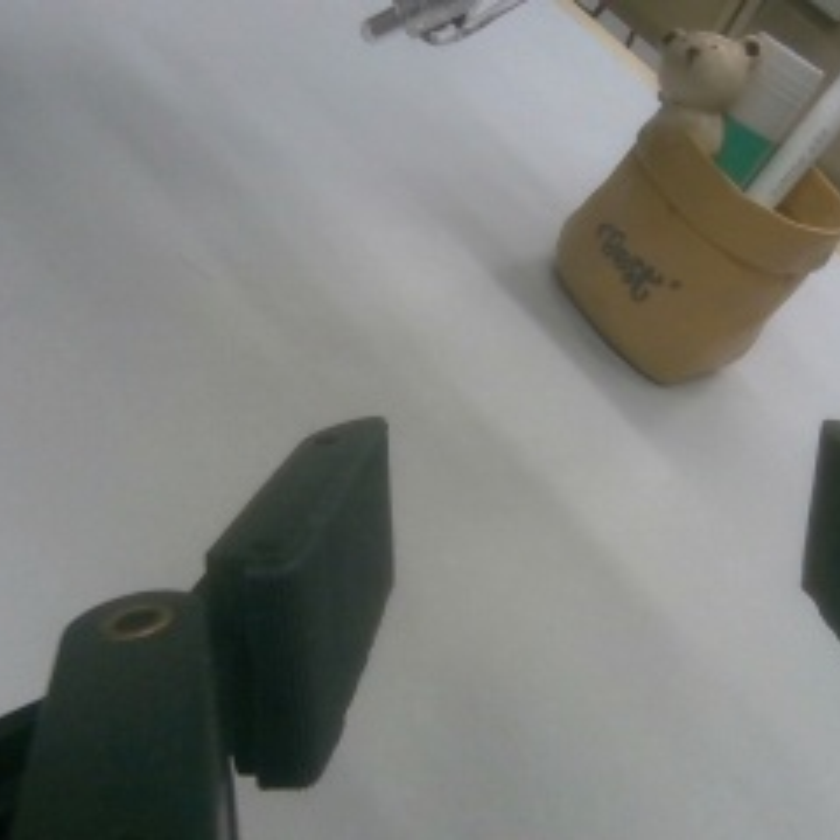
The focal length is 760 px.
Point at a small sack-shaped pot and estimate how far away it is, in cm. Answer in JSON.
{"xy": [684, 260], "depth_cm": 25.2}
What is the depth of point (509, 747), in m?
0.17
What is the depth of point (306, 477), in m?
0.08
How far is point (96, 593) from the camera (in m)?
0.15
